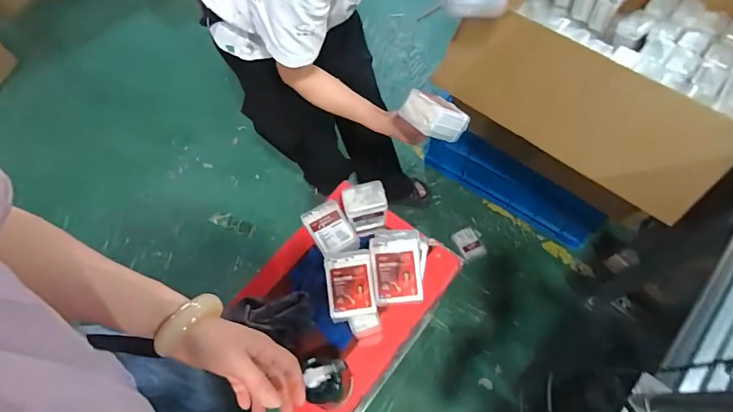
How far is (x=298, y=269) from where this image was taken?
78.2cm

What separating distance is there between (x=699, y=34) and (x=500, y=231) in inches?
28.31

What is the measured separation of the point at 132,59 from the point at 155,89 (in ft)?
0.85

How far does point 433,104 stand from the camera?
2.155 ft

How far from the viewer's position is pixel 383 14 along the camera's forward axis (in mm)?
1830

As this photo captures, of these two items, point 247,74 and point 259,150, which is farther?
point 259,150

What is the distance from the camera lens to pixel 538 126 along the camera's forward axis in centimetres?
89.1

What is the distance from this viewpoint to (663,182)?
0.78 meters

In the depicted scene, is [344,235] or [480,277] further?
[480,277]

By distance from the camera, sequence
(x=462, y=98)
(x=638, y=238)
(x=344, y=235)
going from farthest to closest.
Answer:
(x=638, y=238) > (x=462, y=98) > (x=344, y=235)

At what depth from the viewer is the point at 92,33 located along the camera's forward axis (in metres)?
2.02

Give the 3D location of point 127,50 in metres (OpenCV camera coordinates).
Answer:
(-1.089, -0.711, 1.908)

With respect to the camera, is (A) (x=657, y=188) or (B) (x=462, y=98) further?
(B) (x=462, y=98)

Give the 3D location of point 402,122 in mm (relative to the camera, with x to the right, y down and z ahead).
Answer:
(65, -153, 763)

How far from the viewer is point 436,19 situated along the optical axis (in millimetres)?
1754

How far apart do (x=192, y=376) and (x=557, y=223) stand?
1160mm

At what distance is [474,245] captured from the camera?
1.32m

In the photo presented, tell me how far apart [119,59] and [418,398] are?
6.241ft

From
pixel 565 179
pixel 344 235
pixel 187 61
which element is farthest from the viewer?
pixel 187 61

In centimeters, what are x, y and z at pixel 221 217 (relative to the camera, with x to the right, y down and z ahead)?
(-50.8, 4.0, 146.0)

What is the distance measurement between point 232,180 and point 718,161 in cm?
136.5

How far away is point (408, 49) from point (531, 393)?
1.34 meters

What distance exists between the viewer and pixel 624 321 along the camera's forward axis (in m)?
1.16
